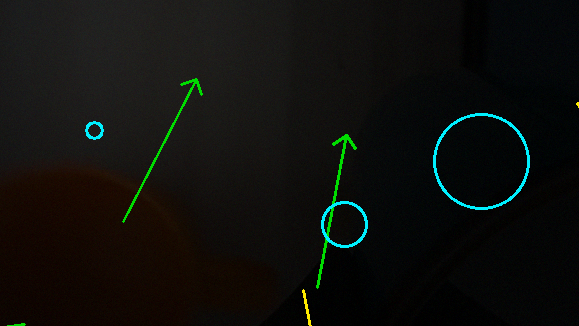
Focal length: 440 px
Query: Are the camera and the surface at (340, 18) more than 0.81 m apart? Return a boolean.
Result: False
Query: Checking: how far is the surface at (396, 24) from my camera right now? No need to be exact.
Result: About 0.42 m.
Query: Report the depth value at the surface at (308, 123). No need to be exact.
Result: About 0.40 m.
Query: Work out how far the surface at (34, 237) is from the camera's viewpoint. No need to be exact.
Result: About 0.19 m.
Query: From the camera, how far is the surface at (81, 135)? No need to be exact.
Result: About 0.24 m.
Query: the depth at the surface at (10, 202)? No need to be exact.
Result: About 0.16 m.
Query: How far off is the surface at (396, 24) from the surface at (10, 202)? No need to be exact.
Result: About 0.36 m.
